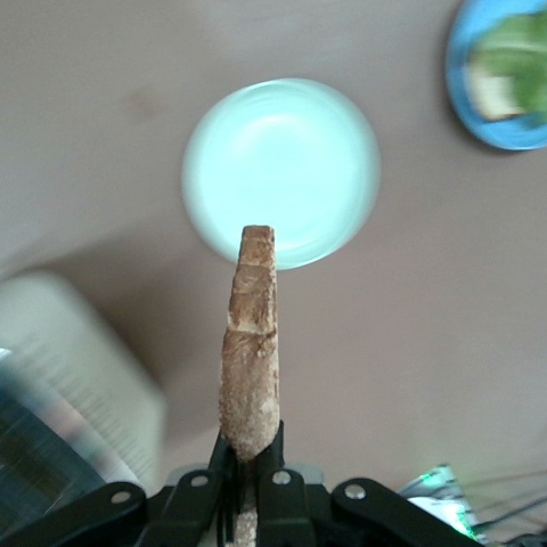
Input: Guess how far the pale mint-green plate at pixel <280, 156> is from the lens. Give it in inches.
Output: 19.1 inches
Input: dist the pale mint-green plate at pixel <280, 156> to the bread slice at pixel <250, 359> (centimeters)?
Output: 38.3 centimeters
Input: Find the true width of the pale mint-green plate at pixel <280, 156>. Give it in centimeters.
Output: 22.5 centimeters
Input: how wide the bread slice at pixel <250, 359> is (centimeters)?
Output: 1.7 centimeters
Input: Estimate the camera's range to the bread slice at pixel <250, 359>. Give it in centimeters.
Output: 13.8 centimeters
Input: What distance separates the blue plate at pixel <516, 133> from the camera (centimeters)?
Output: 52.1 centimeters
